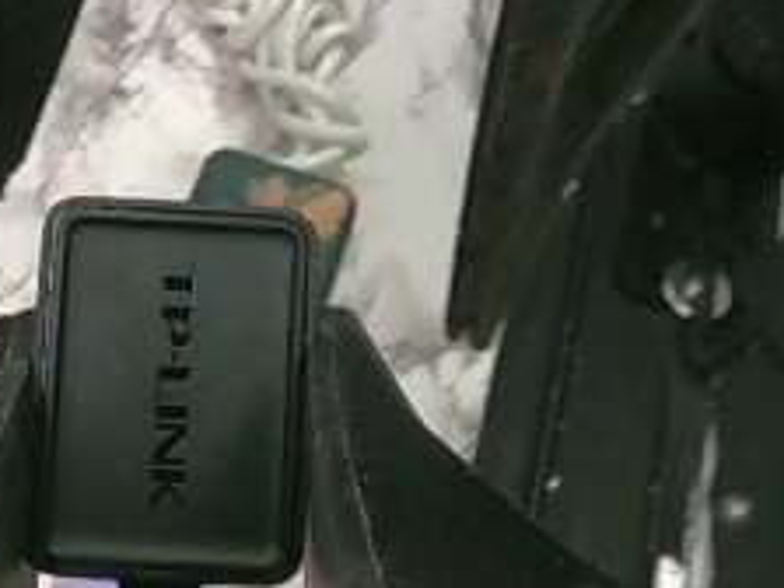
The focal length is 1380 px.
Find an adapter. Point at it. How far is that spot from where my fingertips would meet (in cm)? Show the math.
Where the fingertips would meet: pixel (176, 341), depth ≈ 14.9 cm
Adapter: pixel (176, 306), depth ≈ 12.8 cm
Forward = object depth − fingertip depth = 12.8 − 14.9 = -2.1 cm
Right of the fingertips ≈ 0.1 cm
Down from the fingertips ≈ -0.6 cm
Straight-line distance = √(forward² + right² + down²) = √((-2.1)² + 0.1² + (-0.6)²) = 2.2 cm
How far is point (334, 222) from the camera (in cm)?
47.5
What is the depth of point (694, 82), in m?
0.601
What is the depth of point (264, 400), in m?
0.126
